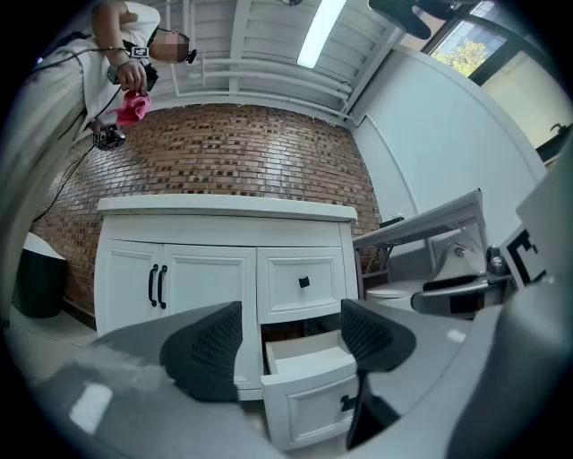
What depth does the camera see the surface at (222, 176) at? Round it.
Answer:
It's roughly 92 cm from the lens.
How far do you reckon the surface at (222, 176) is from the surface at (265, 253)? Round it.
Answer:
About 83 cm apart.
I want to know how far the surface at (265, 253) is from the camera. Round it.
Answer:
39 cm or so.
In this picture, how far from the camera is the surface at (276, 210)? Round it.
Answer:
It's roughly 40 cm from the lens.
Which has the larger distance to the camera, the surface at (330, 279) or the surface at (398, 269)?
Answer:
That's the surface at (398, 269).
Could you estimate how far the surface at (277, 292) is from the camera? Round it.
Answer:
Close to 37 cm.
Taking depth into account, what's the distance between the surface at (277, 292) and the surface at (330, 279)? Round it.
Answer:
Just about 18 cm.
